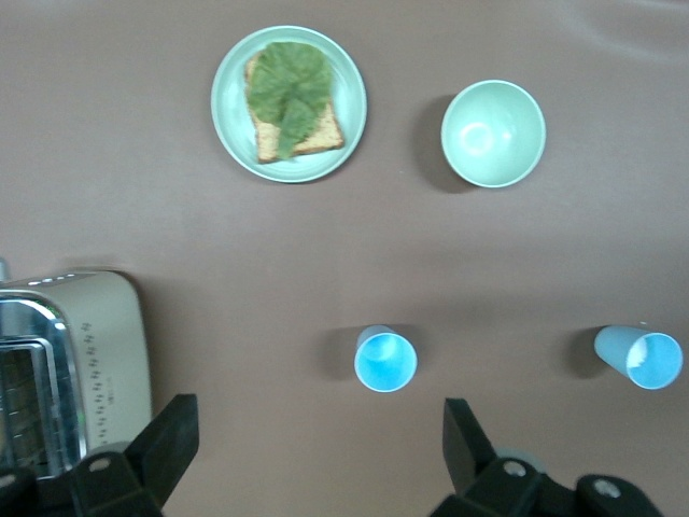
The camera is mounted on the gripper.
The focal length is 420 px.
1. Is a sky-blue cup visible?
yes
